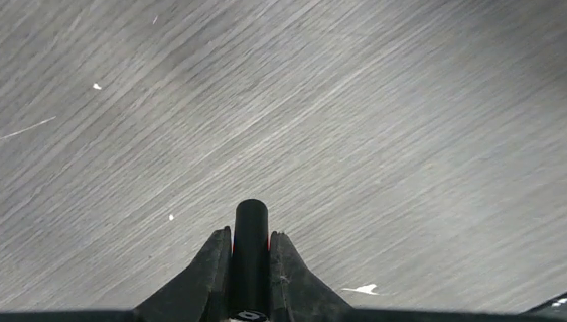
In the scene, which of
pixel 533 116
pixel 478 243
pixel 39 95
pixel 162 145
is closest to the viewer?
pixel 39 95

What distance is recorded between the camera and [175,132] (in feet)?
0.62

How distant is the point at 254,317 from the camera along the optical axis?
11.6 cm

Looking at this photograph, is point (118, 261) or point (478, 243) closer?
point (118, 261)

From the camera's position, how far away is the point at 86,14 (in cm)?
16.0

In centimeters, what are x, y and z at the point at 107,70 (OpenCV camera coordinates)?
(-7.1, -3.6, 17.1)

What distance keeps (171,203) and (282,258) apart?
0.11 metres

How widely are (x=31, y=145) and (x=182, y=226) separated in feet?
0.26

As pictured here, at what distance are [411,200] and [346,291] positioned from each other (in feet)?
0.24

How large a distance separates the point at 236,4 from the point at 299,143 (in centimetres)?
6.8

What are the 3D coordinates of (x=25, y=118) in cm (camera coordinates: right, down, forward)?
(-10.8, -1.8, 17.6)

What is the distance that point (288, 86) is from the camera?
188mm

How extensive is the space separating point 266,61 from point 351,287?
151 mm

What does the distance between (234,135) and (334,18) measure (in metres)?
0.07

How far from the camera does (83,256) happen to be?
218 mm

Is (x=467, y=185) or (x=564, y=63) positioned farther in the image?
(x=467, y=185)

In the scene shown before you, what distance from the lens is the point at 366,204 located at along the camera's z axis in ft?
0.75

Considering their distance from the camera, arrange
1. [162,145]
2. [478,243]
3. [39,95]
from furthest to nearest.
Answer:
[478,243], [162,145], [39,95]

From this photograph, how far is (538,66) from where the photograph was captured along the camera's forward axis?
0.668 ft

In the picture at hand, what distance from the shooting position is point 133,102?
0.591 ft

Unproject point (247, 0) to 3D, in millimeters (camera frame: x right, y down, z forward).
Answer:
(-14, -60, 168)

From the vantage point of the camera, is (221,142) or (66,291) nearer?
(221,142)

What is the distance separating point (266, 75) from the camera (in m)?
0.18
